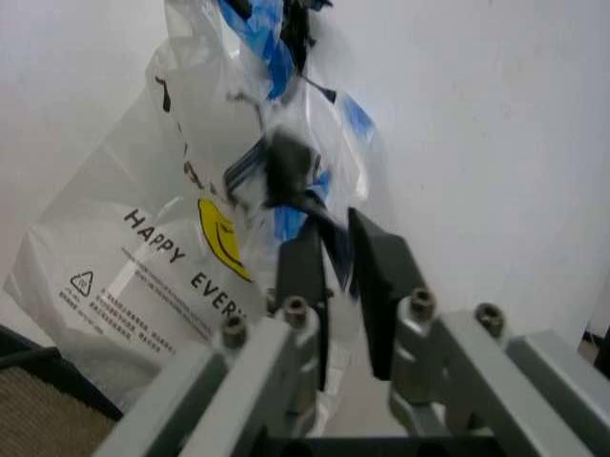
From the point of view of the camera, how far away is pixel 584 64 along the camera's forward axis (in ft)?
1.31

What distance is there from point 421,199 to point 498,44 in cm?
18.3

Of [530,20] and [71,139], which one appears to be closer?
[530,20]

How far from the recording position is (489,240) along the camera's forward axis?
1.469ft

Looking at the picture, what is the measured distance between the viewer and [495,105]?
424mm

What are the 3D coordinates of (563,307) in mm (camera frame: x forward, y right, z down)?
(444, 378, 82)

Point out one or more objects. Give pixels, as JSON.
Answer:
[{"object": "garbage bag", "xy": [162, 267]}]

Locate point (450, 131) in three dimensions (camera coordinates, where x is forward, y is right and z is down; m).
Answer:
(0.437, 0.209, -0.107)

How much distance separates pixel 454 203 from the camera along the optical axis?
44.9 centimetres

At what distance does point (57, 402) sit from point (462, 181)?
0.78m

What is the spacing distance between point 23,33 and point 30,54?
2.8cm

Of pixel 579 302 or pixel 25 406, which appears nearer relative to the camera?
pixel 579 302

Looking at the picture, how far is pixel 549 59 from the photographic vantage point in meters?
0.41

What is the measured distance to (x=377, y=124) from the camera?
17.78 inches

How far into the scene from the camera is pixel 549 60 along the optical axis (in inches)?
15.98

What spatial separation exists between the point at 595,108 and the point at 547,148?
64 millimetres

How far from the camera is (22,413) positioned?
555mm
